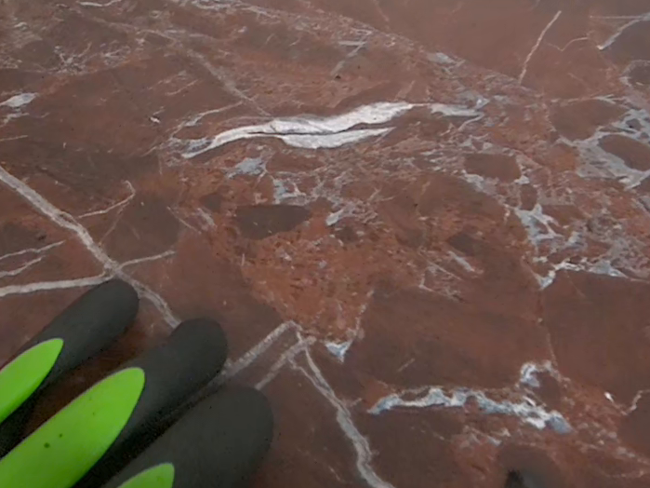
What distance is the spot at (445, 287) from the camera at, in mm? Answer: Somewhere near 228 millimetres.
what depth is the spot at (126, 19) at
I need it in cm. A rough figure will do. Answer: Roughly 29 centimetres from the viewpoint.
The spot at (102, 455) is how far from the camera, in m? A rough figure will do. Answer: The camera is 0.15 metres from the spot at (102, 455).
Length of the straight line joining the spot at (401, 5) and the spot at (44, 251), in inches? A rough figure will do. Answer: 8 inches
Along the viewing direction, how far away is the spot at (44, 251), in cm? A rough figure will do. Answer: About 21 centimetres from the camera.
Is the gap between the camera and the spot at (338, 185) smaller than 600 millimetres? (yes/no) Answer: Yes
